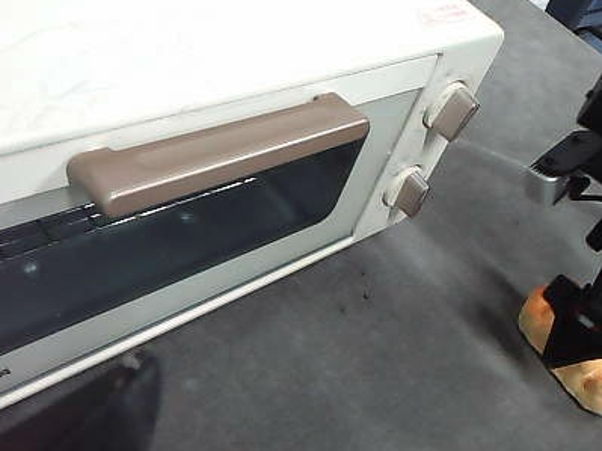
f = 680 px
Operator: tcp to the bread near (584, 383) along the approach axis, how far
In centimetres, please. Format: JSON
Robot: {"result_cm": 31.3}
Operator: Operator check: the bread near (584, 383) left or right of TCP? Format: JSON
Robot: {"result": "right"}
